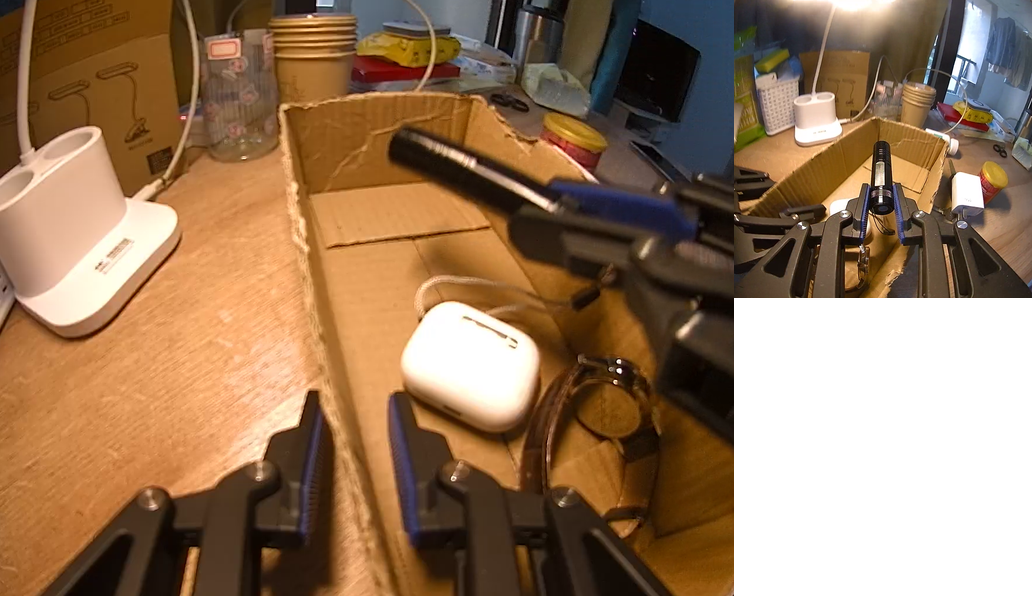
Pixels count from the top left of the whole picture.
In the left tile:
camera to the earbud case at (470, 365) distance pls 12.0 cm or so.
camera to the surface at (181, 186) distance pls 23.6 cm or so.
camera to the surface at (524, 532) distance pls 6.2 cm or so.
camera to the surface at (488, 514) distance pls 6.2 cm or so.
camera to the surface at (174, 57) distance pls 27.0 cm or so.
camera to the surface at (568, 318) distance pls 15.6 cm or so.
